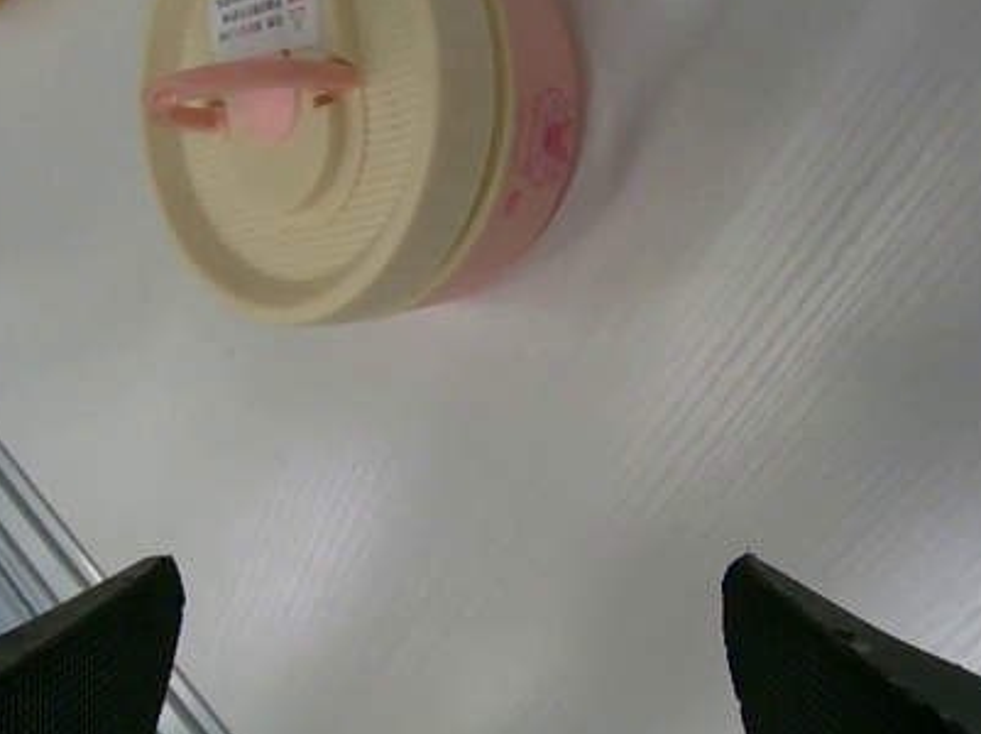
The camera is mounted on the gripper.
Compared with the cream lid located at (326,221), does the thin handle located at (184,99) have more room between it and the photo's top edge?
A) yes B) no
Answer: B)
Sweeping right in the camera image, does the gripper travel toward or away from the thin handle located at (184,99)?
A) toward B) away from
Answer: B)
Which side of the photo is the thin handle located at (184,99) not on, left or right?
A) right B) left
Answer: A)
